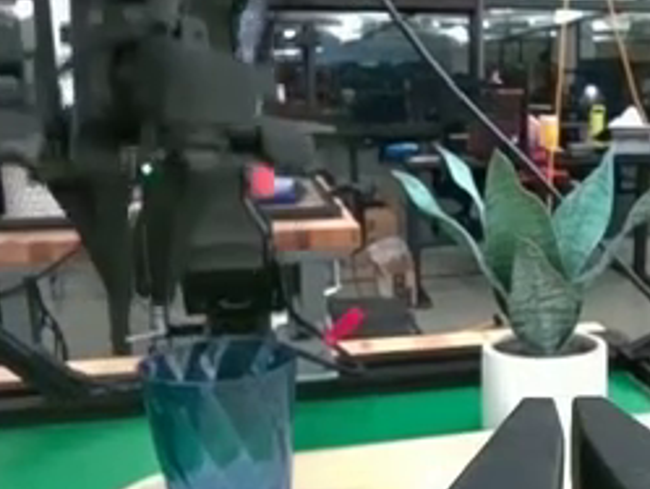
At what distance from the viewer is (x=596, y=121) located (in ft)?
14.546

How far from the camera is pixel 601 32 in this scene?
479.2 centimetres

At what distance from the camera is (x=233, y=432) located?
1.601ft

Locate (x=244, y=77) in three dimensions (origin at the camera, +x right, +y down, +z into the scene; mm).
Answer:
(-40, -87, 472)

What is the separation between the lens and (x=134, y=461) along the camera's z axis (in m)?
0.677

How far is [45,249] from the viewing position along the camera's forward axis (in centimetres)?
182.3

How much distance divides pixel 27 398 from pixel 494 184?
461mm

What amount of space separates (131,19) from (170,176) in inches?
3.00

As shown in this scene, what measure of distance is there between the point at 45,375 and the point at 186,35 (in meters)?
0.420

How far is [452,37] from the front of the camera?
472.2 cm

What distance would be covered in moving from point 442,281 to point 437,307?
56.9 cm

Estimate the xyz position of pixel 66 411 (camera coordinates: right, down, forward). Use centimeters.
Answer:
(-21.5, 14.4, 77.5)

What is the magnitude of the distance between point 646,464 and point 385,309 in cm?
242.7

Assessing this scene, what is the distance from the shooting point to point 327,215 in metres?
1.924

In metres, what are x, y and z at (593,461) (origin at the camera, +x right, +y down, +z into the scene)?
(0.027, 0.022, 0.083)

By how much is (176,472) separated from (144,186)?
0.534 feet

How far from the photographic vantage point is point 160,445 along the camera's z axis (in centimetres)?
50.9

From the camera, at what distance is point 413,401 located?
29.94 inches
